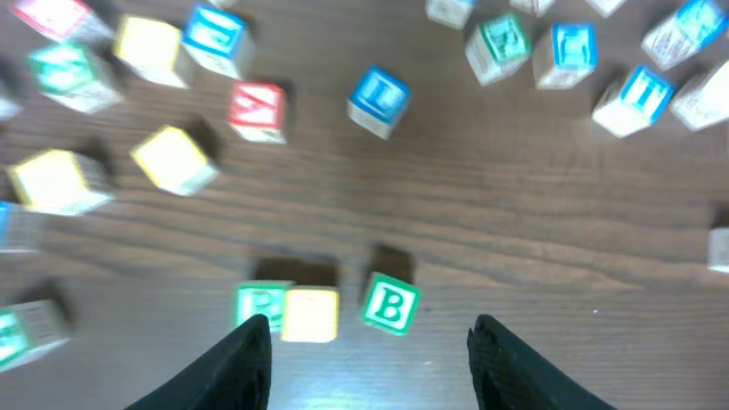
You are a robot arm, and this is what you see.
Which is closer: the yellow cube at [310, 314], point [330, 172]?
That's the yellow cube at [310, 314].

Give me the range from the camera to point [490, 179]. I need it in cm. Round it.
Maybe 27 cm.

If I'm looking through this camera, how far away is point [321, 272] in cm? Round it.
26 cm from the camera.

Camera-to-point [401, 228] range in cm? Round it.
The depth is 26 cm.

